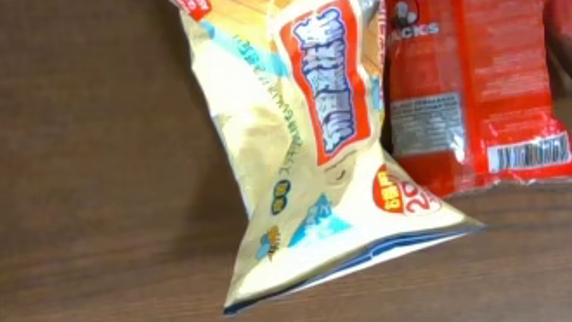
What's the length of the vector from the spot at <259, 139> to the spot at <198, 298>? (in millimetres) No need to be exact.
roughly 96mm

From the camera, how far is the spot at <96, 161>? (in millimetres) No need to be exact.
327mm from the camera.

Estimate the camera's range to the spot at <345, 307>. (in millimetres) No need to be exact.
Approximately 324mm.

